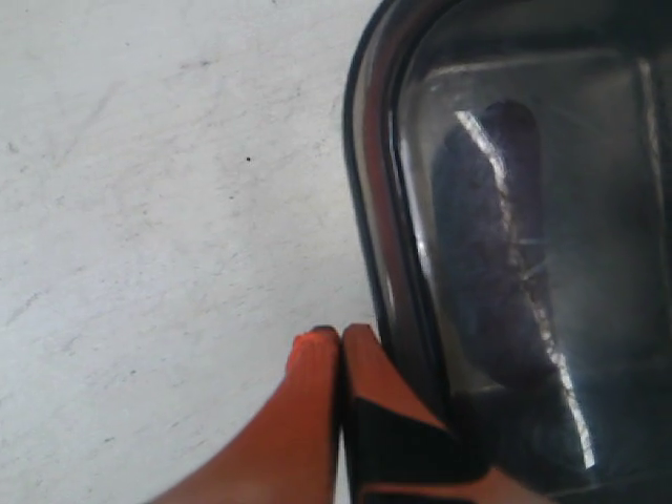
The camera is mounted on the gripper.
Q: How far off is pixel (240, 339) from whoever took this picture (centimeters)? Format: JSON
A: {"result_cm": 17.9}
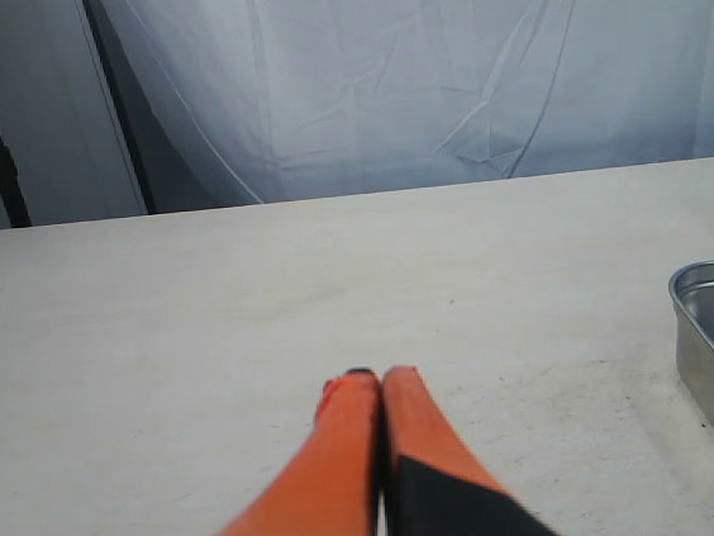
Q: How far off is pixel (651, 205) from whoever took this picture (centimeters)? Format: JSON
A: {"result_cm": 59.6}
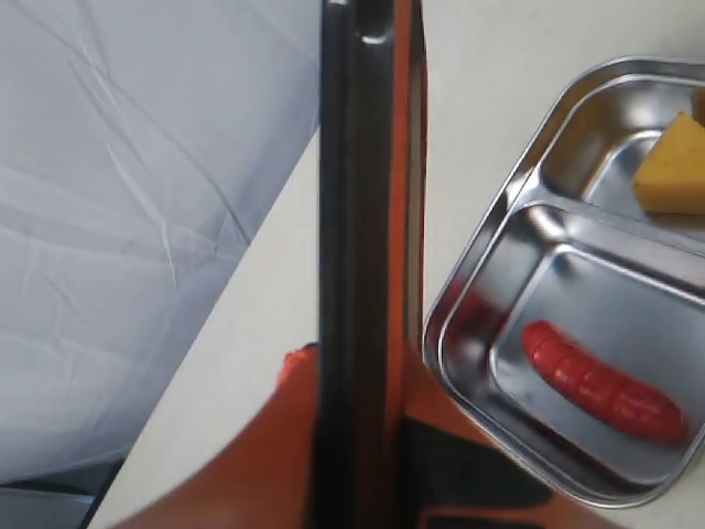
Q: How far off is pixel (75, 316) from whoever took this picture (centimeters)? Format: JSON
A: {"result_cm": 57.2}
